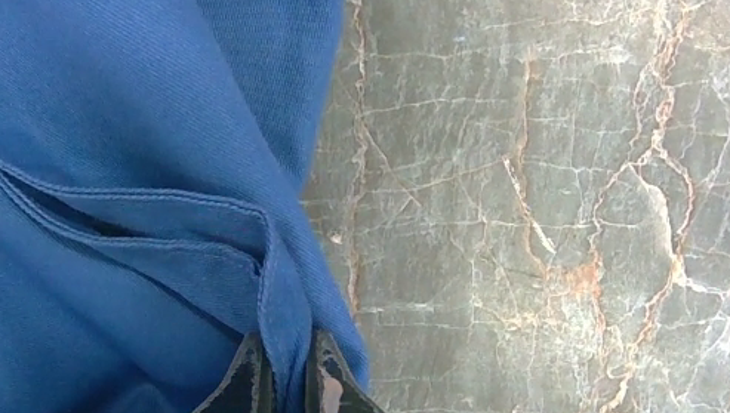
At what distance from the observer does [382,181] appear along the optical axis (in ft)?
0.657

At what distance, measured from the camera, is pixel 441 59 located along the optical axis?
0.640 feet

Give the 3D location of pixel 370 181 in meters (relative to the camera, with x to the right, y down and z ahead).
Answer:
(0.001, -0.007, 0.200)

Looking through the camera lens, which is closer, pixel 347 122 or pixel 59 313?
pixel 59 313

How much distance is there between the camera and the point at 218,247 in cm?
16.3

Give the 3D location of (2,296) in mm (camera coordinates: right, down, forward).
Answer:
(-96, 24, 159)

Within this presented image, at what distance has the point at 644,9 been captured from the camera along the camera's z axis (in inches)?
7.55

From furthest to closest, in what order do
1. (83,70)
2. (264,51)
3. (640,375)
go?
(640,375)
(264,51)
(83,70)

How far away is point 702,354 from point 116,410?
17.9 centimetres

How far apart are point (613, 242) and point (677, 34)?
60 millimetres

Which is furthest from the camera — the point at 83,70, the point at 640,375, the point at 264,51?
the point at 640,375

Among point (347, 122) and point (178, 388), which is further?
point (347, 122)

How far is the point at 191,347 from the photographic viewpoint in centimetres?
17.0

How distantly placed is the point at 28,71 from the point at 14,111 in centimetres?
1.1

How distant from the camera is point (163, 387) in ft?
0.566

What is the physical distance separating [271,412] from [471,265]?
119mm

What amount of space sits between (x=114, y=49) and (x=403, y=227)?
0.322ft

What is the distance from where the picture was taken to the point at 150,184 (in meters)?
0.164

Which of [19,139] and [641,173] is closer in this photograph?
[19,139]

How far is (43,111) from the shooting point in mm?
158

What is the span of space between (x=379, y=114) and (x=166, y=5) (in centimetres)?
7.1

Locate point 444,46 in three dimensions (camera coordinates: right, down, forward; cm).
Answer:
(2.2, -4.6, 19.4)

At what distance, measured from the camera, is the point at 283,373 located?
0.363 feet
